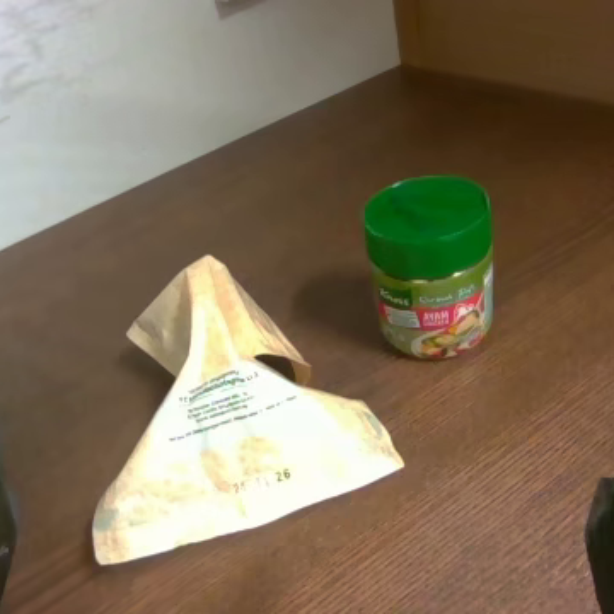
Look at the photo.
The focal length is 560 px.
1. Would the tool's pointing direction hit within 31 mm of the green-lidded jar? (yes/no)
no
2. how far ahead along the gripper direction is the cream paper pouch
Use mm. Just the number.
132
3. How far does the hand need to go straight ahead to be even with the green-lidded jar? Use mm. Just the number.
189
4. Would you say the cream paper pouch is left or right of the gripper?
left
